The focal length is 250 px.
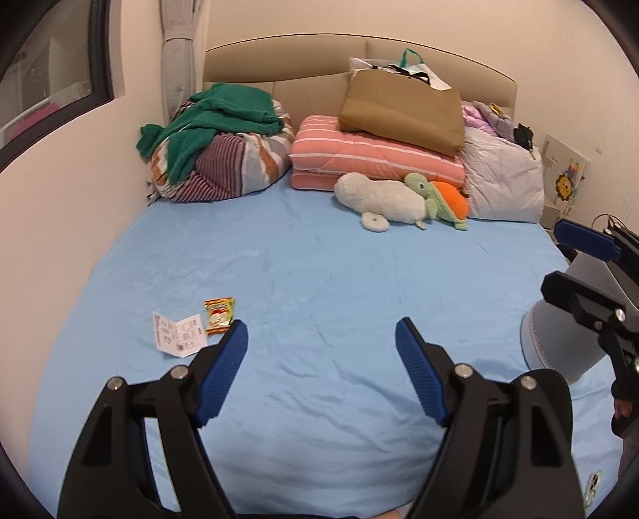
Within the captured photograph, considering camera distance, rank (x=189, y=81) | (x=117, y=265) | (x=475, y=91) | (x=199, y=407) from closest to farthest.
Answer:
(x=199, y=407)
(x=117, y=265)
(x=189, y=81)
(x=475, y=91)

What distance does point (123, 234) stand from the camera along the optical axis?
2.237ft

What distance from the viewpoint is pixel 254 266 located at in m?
0.577

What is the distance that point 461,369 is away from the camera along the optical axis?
2.73 inches

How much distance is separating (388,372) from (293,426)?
18.8 centimetres

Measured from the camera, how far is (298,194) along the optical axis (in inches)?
32.32

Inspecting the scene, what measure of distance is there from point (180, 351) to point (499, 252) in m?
0.897

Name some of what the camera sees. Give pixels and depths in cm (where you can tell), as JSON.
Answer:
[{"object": "white pillow", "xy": [503, 179], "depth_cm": 65.5}, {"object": "striped pink quilt", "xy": [372, 159], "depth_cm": 71.3}, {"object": "green towel", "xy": [223, 119], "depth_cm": 71.1}, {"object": "blue bed sheet", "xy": [319, 270], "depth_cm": 56.7}, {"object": "yellow-red snack wrapper", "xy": [219, 315], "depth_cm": 44.4}, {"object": "grey trash bin", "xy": [559, 343]}]

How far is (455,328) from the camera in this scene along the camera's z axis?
0.449 metres

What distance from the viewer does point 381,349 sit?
42.5 cm

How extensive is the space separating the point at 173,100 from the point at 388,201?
3.344 feet

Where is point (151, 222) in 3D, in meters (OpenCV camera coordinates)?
(-0.615, -0.135, 0.726)

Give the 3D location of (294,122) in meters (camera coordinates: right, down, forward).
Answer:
(-0.126, -0.662, 1.043)

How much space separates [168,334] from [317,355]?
296mm

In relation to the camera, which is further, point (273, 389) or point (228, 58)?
point (228, 58)

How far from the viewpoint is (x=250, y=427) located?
0.318 meters

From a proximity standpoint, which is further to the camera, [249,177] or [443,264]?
[249,177]

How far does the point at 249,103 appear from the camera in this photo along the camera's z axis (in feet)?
2.563
